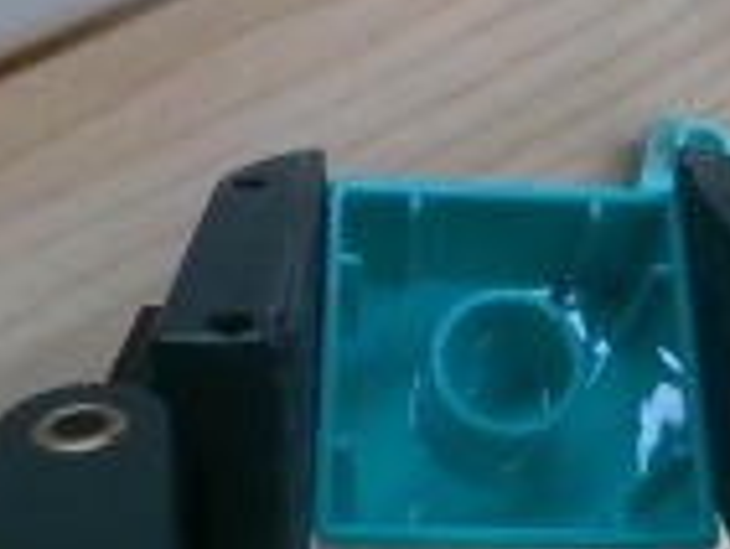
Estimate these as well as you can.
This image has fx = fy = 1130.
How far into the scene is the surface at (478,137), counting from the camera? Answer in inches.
7.4 inches

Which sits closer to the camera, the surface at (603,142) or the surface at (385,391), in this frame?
the surface at (385,391)

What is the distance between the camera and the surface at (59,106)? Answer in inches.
7.1 inches

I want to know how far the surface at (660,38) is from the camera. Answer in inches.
8.0 inches

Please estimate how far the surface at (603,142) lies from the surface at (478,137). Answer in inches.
0.9 inches

